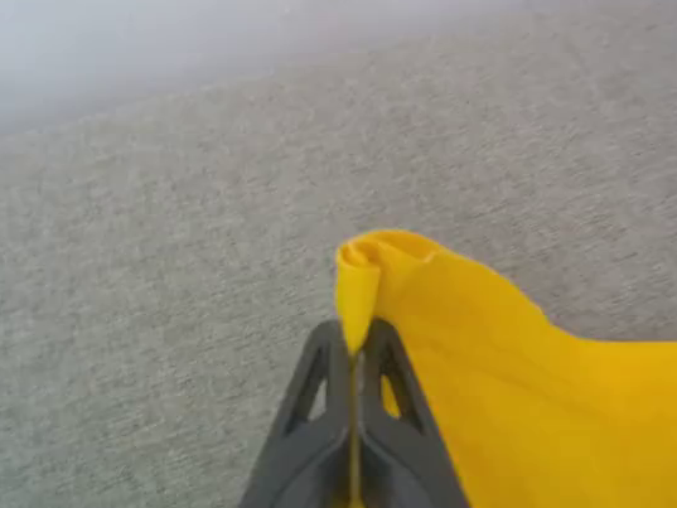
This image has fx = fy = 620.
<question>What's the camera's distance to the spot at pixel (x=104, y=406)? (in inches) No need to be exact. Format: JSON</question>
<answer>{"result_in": 6}</answer>
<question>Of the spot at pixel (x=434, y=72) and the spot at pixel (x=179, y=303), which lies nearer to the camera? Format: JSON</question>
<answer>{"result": "spot at pixel (x=179, y=303)"}</answer>
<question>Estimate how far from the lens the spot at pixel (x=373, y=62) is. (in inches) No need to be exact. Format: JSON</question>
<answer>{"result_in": 8}</answer>
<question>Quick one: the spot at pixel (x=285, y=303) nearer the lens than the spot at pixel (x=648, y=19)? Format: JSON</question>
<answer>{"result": true}</answer>
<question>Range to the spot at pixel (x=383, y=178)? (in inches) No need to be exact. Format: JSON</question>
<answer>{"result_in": 7}</answer>
